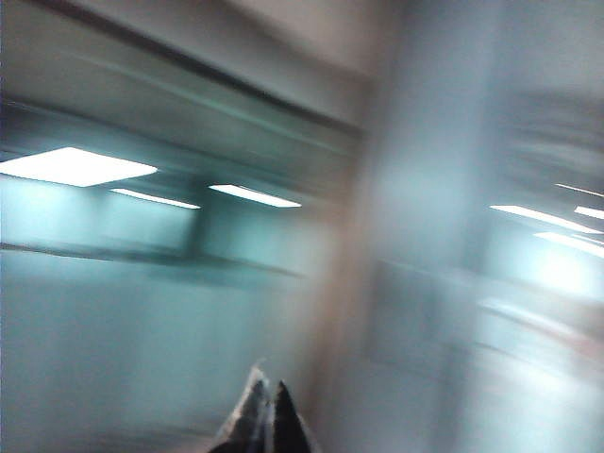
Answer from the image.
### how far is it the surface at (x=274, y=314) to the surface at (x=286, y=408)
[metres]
2.069 meters

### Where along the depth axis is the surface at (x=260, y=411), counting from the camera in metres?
0.088 meters

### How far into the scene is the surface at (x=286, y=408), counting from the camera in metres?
0.086 meters

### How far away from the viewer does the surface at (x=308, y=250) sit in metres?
2.117 meters

